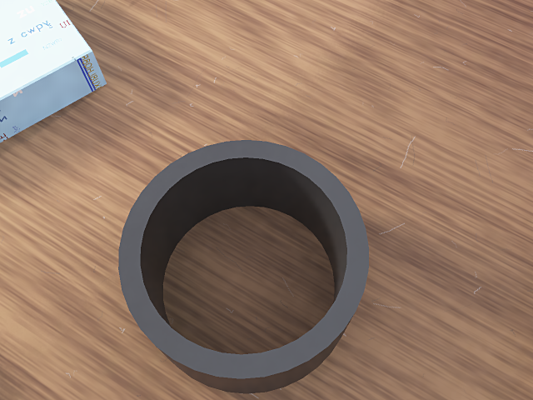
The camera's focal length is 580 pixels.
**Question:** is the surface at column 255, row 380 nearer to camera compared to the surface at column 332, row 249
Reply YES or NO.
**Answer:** YES

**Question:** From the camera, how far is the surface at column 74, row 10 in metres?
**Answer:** 0.322

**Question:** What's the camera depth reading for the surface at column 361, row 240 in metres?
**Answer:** 0.215

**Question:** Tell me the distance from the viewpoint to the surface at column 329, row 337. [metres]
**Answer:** 0.200

